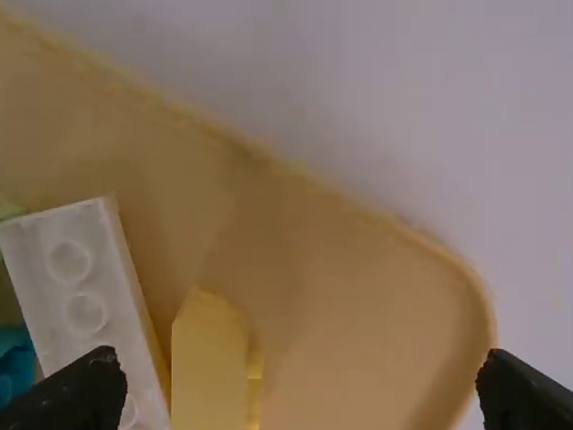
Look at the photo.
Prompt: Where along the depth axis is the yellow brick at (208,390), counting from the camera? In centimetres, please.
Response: I'd estimate 11.3 centimetres.

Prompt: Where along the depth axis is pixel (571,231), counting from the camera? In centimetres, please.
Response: I'd estimate 14.7 centimetres.

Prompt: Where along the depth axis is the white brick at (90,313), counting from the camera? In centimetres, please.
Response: I'd estimate 12.8 centimetres.

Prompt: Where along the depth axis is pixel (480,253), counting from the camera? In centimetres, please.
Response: I'd estimate 14.6 centimetres.

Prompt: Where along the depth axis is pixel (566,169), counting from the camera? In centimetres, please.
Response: I'd estimate 14.4 centimetres.

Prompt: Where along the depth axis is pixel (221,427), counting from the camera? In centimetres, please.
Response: I'd estimate 11.5 centimetres.

